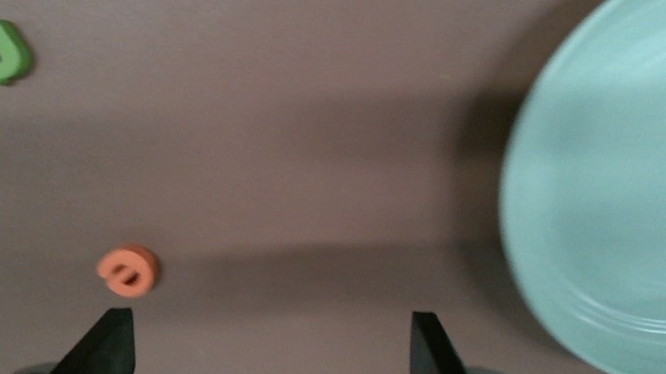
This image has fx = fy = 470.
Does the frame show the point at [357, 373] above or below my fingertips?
below
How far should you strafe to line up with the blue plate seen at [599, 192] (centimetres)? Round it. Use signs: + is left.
-14
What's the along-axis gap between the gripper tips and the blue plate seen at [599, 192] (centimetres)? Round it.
5
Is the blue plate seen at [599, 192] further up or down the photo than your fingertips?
up
